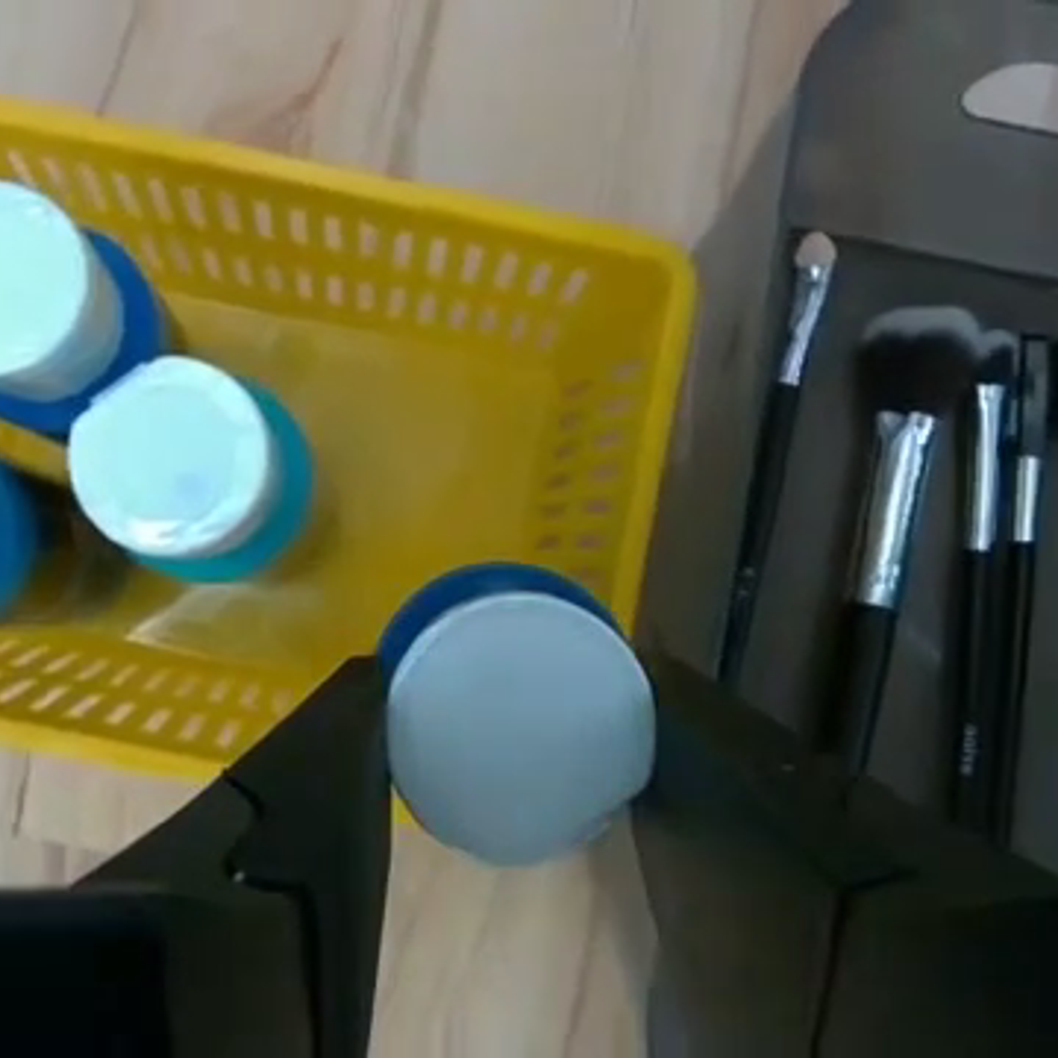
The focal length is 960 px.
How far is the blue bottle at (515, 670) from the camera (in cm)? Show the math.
True size ≈ 3.1 cm
Endpoints: (506, 565), (532, 861)
Size in pixels = √((532 − 506)² + (861 − 565)²) = 297 px
Distance from the camera = focal length × true size / size in pixels = 960 × 3.1 / 297 = 10.0 cm
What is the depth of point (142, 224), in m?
0.198
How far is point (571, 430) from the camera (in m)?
0.217
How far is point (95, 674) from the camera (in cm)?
20.3
